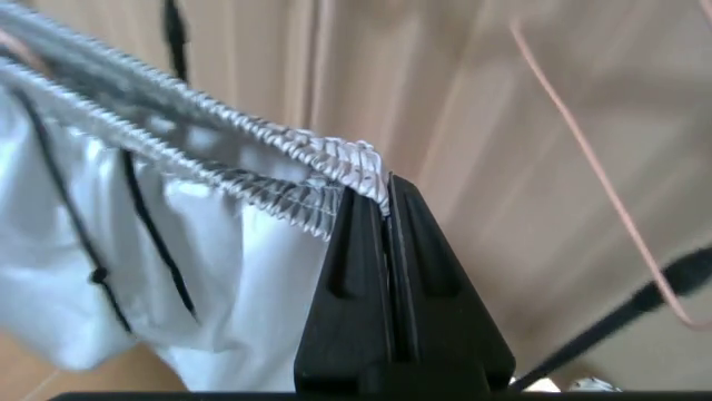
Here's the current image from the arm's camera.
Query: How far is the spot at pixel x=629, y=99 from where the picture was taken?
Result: About 527 mm from the camera.
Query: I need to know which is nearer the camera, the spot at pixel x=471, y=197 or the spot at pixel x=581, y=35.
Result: That would be the spot at pixel x=581, y=35.
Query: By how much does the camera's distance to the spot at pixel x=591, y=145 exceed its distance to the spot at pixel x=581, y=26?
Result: It's 104 mm farther away.
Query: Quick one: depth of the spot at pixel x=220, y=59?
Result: Looks like 735 mm.
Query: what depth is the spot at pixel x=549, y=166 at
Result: Depth: 651 mm.
